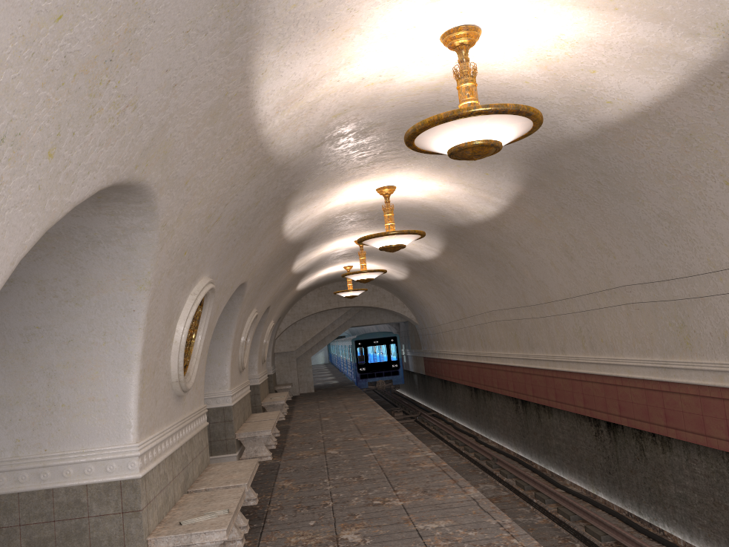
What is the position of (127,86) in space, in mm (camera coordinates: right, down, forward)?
(-1050, -829, 2912)

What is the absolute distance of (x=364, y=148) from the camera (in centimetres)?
736

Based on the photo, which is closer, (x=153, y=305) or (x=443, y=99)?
(x=153, y=305)

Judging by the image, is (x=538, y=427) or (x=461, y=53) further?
(x=538, y=427)

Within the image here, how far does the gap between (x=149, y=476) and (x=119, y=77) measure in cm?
357

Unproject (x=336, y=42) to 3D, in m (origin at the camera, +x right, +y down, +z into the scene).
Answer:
(-0.19, -1.53, 4.37)

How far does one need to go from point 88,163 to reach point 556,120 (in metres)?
4.74

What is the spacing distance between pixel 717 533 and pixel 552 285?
4281mm

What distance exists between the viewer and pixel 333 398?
72.3ft

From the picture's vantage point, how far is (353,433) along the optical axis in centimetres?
1322

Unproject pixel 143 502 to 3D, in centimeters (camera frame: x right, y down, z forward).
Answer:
(-170, 176, 503)

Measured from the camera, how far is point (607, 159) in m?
6.67

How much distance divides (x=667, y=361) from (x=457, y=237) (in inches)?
205

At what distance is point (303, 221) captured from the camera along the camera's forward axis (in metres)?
9.83

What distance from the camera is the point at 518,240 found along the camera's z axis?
10.4 m

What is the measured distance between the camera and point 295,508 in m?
7.56

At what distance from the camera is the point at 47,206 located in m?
2.79

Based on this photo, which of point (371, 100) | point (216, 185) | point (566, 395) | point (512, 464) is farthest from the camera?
point (512, 464)

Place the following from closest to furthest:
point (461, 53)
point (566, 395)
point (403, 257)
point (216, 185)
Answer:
point (461, 53) → point (216, 185) → point (566, 395) → point (403, 257)

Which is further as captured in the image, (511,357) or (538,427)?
(511,357)

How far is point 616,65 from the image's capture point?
5153 millimetres

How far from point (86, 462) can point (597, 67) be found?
5.02 m

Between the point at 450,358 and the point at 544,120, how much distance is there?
1404 centimetres
